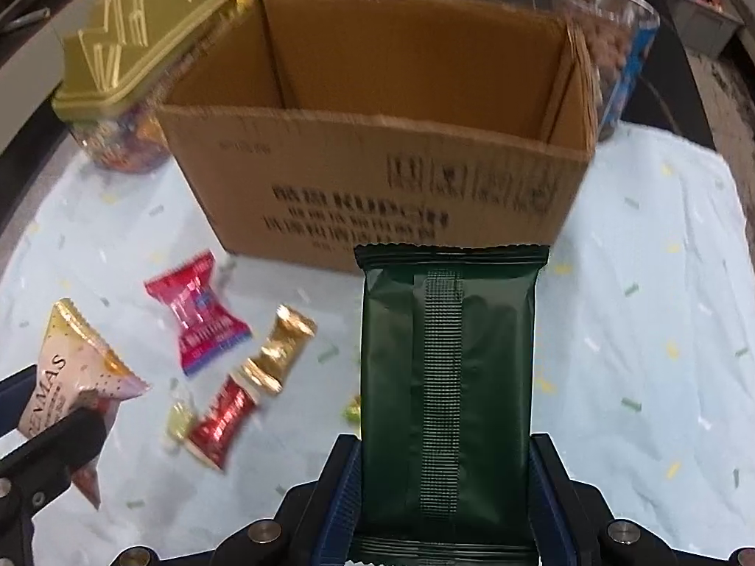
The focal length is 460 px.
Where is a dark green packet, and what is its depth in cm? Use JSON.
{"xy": [446, 317], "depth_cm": 11.8}
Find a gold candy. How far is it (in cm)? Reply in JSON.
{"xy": [295, 330], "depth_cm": 29.8}
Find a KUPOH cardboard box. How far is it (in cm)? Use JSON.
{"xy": [335, 121], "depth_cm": 18.8}
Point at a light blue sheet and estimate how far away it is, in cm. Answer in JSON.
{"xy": [650, 363], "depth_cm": 30.8}
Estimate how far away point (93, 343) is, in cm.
12.1
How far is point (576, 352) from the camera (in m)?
0.308
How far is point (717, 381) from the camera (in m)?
0.304
